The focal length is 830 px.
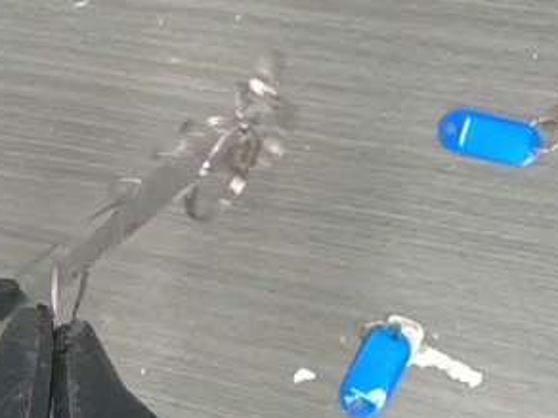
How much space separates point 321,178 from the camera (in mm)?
458

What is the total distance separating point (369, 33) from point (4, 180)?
8.48 inches

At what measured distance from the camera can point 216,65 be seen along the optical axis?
467 mm

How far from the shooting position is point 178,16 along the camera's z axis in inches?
18.57

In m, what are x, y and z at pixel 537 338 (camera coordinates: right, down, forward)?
(0.123, 0.065, 0.447)

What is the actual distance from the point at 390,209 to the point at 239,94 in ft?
0.329

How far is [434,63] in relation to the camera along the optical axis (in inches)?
18.50

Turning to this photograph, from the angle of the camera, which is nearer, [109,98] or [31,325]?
[31,325]

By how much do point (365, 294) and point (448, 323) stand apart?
4.2 cm

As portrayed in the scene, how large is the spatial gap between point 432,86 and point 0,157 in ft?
0.778

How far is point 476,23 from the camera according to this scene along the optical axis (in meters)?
0.474

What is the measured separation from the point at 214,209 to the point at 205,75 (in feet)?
0.248

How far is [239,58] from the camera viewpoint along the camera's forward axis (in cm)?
46.8

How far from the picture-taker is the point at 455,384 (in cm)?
44.2

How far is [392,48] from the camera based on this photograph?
18.53 inches

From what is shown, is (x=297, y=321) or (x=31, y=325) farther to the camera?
(x=297, y=321)

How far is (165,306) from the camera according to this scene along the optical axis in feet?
1.456

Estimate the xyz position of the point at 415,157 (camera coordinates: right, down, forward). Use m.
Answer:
(0.067, -0.026, 0.461)

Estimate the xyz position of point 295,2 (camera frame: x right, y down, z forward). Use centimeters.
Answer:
(0.6, -11.3, 47.4)

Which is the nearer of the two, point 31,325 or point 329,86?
point 31,325

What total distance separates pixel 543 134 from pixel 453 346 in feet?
0.384
